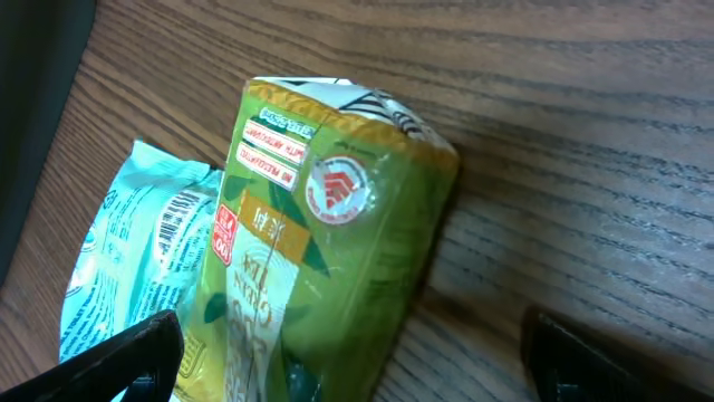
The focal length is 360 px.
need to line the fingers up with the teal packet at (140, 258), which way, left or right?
left
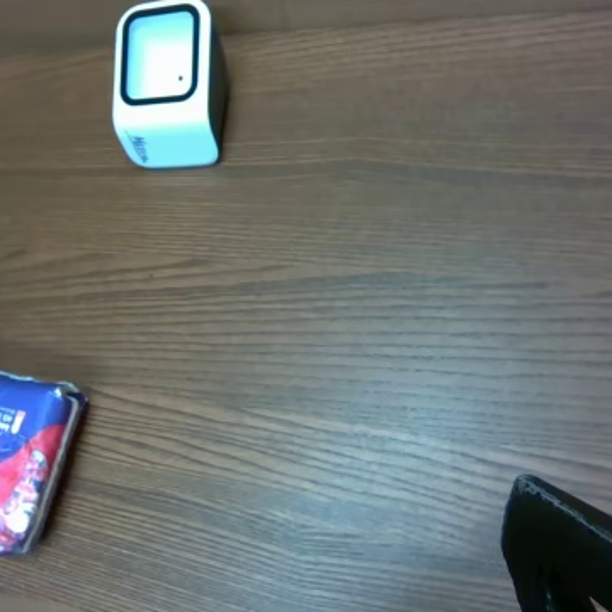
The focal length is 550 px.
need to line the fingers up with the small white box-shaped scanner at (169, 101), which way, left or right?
left
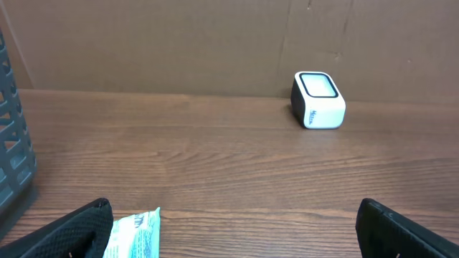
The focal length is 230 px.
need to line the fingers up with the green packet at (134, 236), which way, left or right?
left
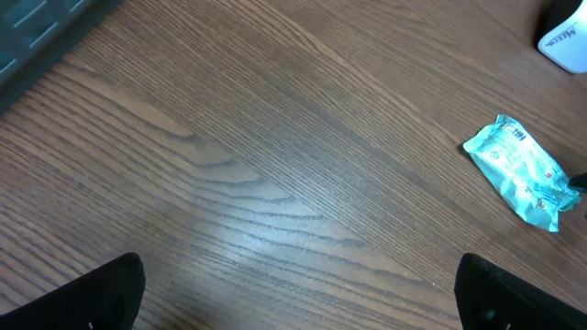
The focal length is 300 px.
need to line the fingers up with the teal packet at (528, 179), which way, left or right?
right
